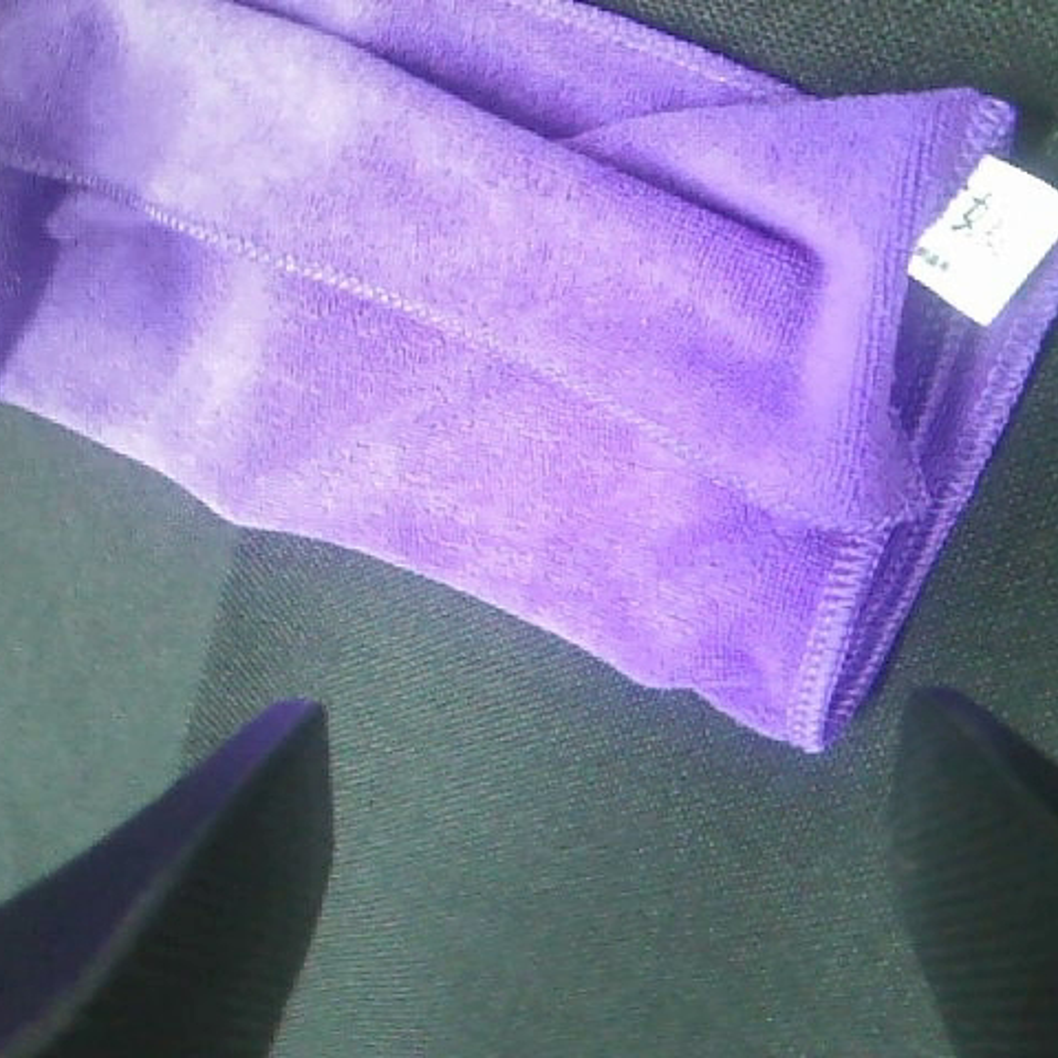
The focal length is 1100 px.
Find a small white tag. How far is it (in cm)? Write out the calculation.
Location: (1003, 221)
Opposite edges: (948, 206), (1032, 271)
Size in pixels = sqrt((1032 - 948)**2 + (271 - 206)**2) = 106 px
Physical size ~ 1.8 cm
Depth = focal length * physical size / size in pixels = 1100 * 1.8 / 106 = 18.7 cm
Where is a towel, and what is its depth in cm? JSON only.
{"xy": [512, 298], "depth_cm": 21.7}
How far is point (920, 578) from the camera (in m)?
0.206
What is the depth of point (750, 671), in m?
0.207
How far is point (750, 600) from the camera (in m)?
0.208
